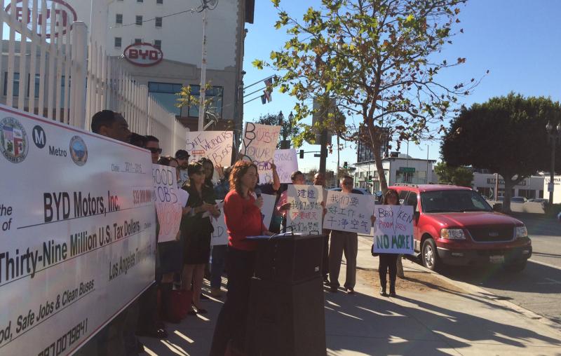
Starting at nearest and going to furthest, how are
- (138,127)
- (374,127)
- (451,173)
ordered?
(138,127) → (374,127) → (451,173)

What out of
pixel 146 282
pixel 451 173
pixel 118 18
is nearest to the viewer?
pixel 146 282

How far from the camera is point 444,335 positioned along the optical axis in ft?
18.9

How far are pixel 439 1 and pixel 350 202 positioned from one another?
4021 millimetres

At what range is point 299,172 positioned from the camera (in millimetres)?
7941

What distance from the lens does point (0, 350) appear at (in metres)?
1.83

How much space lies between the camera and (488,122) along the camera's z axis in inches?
1585

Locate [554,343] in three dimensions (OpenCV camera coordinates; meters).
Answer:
(3.22, 1.94, 5.68)

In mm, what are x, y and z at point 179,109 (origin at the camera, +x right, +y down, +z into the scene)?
(-7668, -5174, 36594)

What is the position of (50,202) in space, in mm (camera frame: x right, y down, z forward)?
(-1048, 110, 2207)

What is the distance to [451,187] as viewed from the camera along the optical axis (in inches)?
456

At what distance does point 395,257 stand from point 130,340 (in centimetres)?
463

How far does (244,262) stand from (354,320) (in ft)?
8.11

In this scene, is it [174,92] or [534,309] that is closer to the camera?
[534,309]

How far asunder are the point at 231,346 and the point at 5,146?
9.91 feet

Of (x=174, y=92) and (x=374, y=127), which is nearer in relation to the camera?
(x=374, y=127)

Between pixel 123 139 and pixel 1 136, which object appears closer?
pixel 1 136

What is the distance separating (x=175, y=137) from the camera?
12180mm

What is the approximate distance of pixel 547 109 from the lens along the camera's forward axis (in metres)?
39.4

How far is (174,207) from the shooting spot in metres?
4.84

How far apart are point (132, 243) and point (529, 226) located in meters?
27.2

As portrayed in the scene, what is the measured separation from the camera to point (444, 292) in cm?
820

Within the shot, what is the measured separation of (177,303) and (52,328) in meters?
3.44
